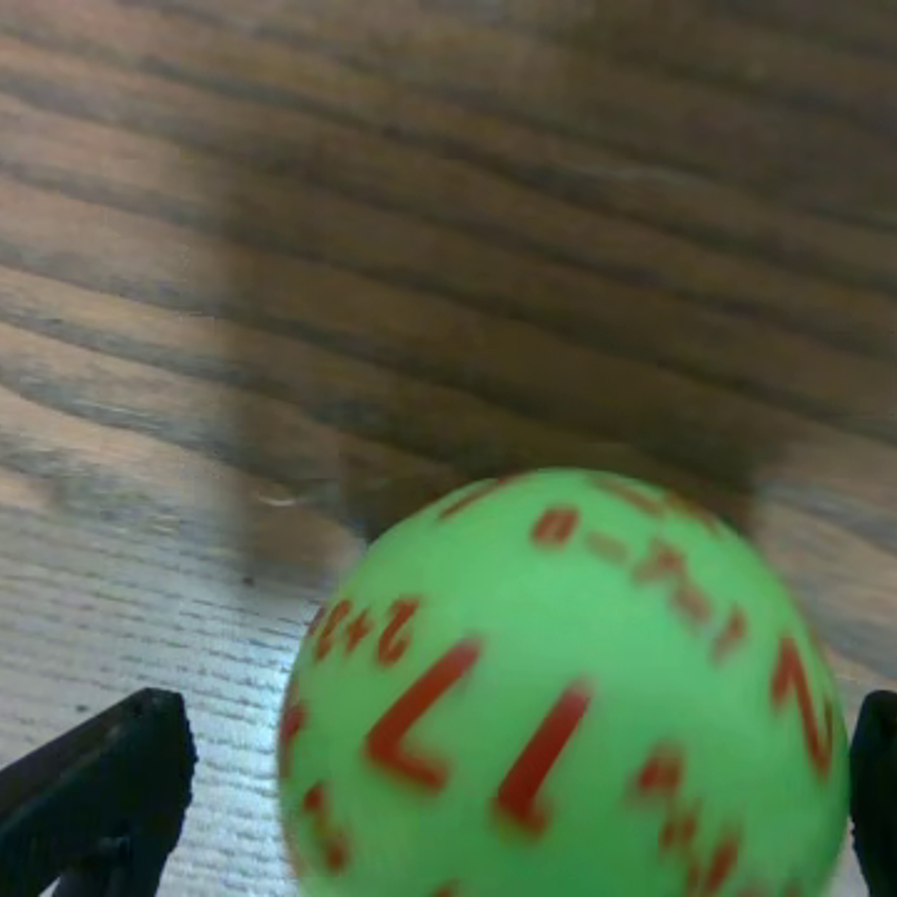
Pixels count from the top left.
Input: Exercise: find the lateral displacement from the fingertips to the green ball. In metres, please.
Output: Right by 0.006 metres.
Input: In this picture, how far from the camera is the green ball?
Options: 0.073 metres | 0.313 metres | 0.151 metres
Output: 0.073 metres
